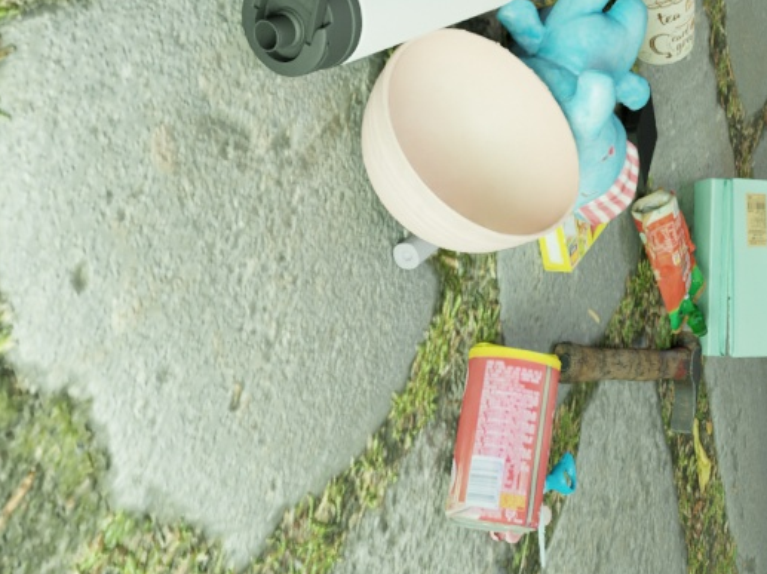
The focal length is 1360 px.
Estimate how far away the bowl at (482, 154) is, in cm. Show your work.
Edges: (461, 29), (461, 253)
Physical size across the view ≈ 14.3 cm
Size in pixels = 253 − 29 = 224 px
Depth = focal length × physical size ÷ size in pixels = 1360 × 14.3 ÷ 224 = 86.8 cm
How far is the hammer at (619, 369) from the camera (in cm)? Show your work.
Edges: (559, 381), (698, 381)
Physical size across the view ≈ 12.9 cm
Size in pixels = 698 − 559 = 139 px
Depth = focal length × physical size ÷ size in pixels = 1360 × 12.9 ÷ 139 = 126.2 cm
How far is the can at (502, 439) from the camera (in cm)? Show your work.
Edges: (519, 348), (489, 531)
Physical size across the view ≈ 13.1 cm
Size in pixels = √((519 − 489)² + (531 − 348)²) = 185 px
Depth = focal length × physical size ÷ size in pixels = 1360 × 13.1 ÷ 185 = 96.3 cm
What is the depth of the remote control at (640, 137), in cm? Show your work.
Edges: (626, 107), (646, 194)
Physical size across the view ≈ 8.3 cm
Size in pixels = √((646 − 626)² + (194 − 107)²) = 89 px
Depth = focal length × physical size ÷ size in pixels = 1360 × 8.3 ÷ 89 = 126.8 cm
